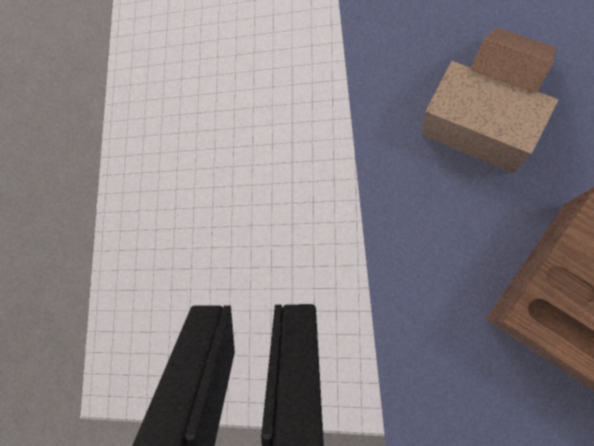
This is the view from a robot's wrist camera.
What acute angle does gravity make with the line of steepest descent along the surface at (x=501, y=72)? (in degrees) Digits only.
49
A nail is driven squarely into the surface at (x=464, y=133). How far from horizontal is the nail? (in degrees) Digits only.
0
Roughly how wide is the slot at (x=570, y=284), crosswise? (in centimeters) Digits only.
1.5
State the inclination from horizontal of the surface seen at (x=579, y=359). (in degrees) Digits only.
0
